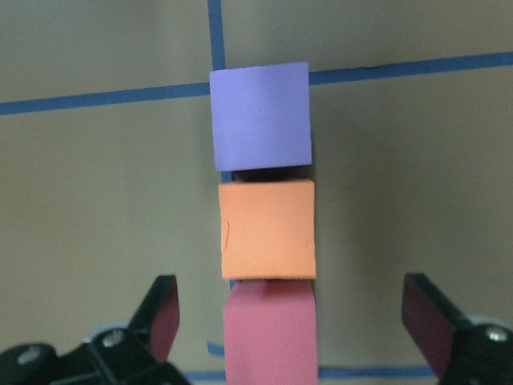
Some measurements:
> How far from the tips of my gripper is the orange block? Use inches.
2.3
